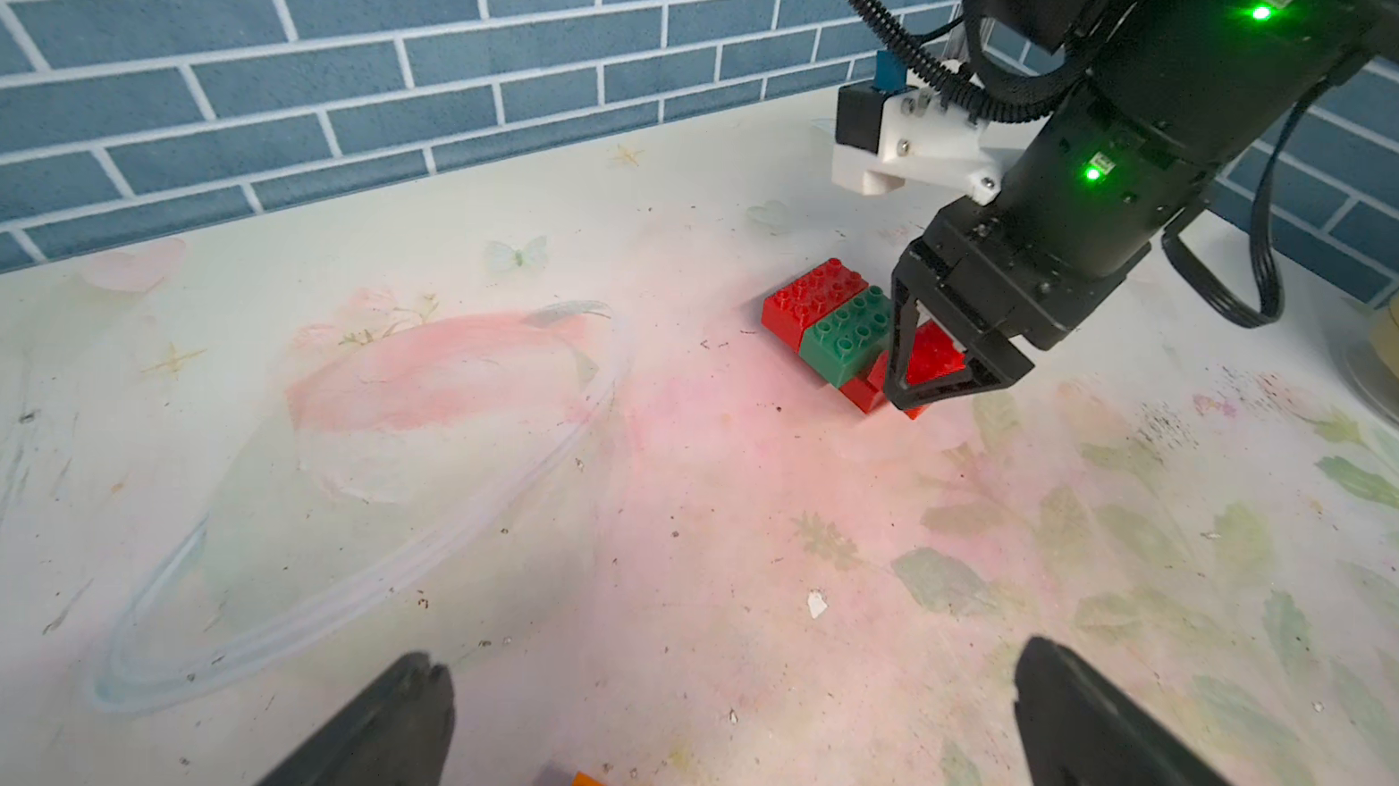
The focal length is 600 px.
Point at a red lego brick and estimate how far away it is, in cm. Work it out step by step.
Position in the image: (831, 284)
Opposite edges: (773, 332), (844, 267)
Size in pixels = sqrt((844 - 773)^2 + (332 - 267)^2) = 96 px
Physical size ≈ 6.2 cm
Depth = focal length * physical size / size in pixels = 600 * 6.2 / 96 = 38.8 cm
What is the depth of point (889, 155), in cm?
27.4
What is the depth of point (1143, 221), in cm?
21.0
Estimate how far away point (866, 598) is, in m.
0.283
